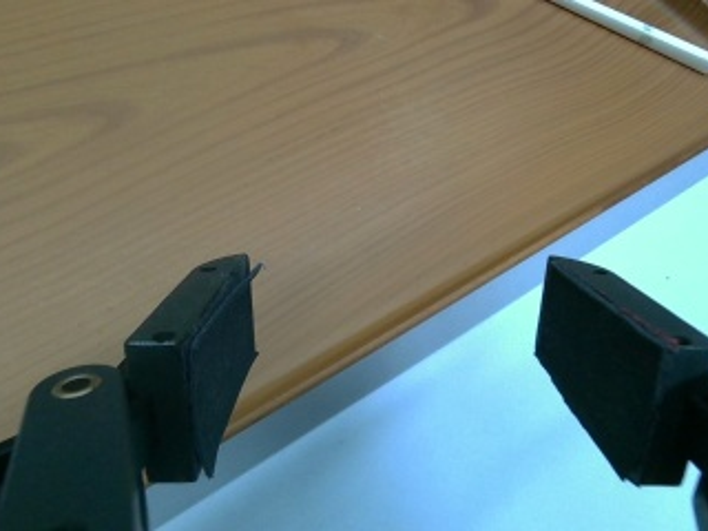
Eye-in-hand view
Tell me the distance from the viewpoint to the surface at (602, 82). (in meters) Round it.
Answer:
Around 0.22 meters.
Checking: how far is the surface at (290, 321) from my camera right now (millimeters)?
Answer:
Roughly 147 millimeters.
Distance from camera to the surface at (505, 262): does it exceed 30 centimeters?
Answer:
No
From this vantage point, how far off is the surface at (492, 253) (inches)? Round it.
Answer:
Maybe 7 inches.
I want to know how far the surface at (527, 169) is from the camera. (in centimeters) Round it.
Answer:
The camera is 19 centimeters from the surface at (527, 169).
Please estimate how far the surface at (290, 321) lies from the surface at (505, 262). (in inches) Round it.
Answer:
3 inches
